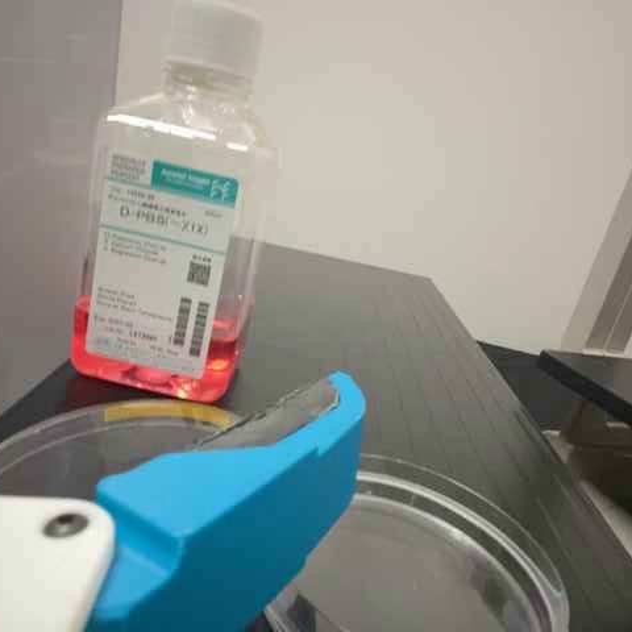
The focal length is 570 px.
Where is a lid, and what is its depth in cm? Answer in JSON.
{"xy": [216, 36], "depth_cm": 23.3}
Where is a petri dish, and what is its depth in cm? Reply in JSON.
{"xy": [421, 553], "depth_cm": 19.6}
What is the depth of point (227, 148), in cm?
23.3
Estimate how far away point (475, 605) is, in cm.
17.8
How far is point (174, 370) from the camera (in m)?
0.260
